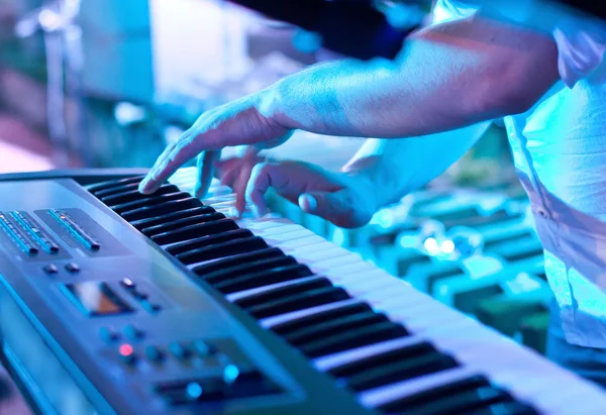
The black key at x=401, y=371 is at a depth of 77.7 centimetres.
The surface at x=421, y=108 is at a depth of 90.5 centimetres.
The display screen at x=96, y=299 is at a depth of 85.7 centimetres.
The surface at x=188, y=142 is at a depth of 108.3 centimetres.
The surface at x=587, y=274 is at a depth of 105.1 centimetres.
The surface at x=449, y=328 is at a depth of 83.2 centimetres.
